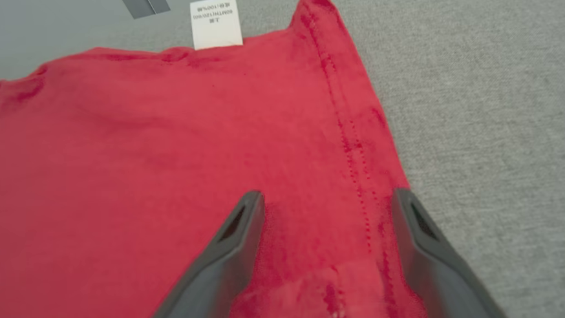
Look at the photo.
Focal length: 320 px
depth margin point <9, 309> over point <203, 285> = 0.034 meters
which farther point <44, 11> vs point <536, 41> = point <44, 11>
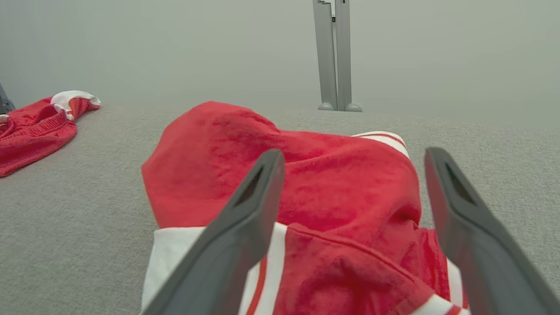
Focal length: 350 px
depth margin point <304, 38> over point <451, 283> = 0.558 meters
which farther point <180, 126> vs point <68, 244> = point <68, 244>
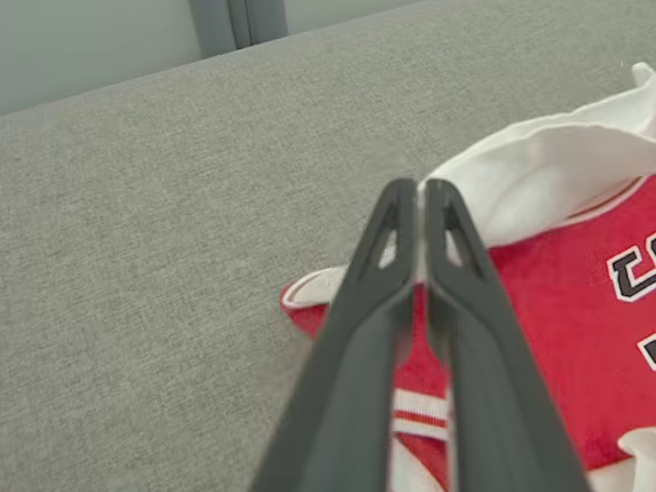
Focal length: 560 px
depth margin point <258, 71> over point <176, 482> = 0.122 meters
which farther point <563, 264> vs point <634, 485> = point <563, 264>
